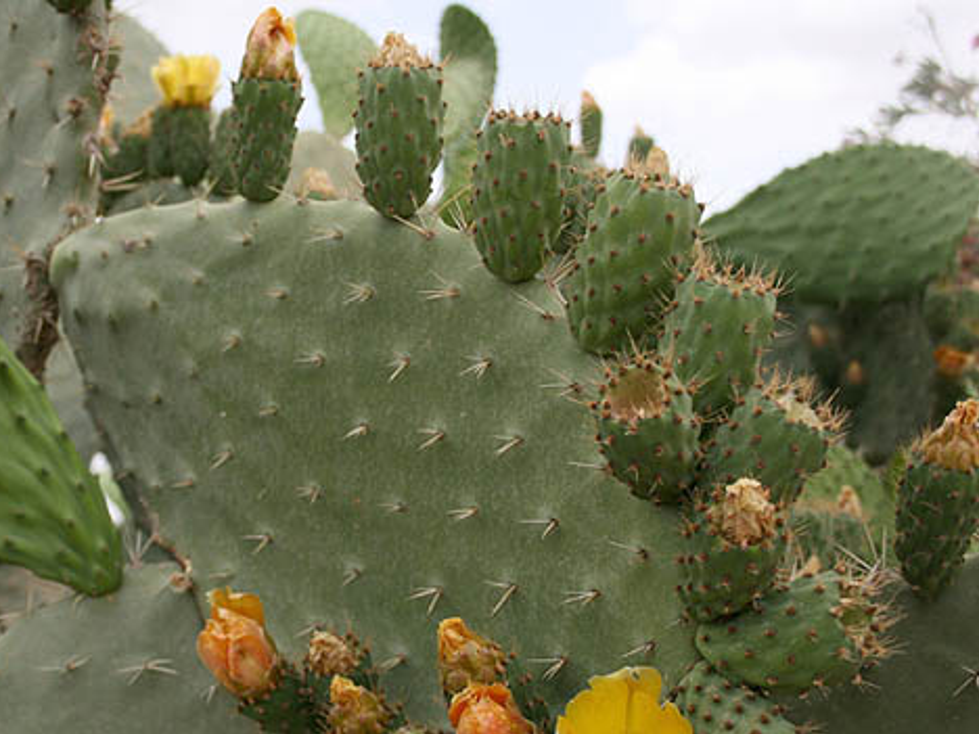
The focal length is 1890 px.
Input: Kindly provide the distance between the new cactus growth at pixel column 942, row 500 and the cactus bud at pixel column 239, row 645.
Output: about 29.0 cm
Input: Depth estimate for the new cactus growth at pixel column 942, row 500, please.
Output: about 71.7 cm
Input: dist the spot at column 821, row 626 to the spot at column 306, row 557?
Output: about 25.8 cm
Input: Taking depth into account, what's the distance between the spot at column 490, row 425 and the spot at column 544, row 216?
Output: about 8.7 cm
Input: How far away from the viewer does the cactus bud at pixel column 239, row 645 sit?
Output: about 79.2 cm
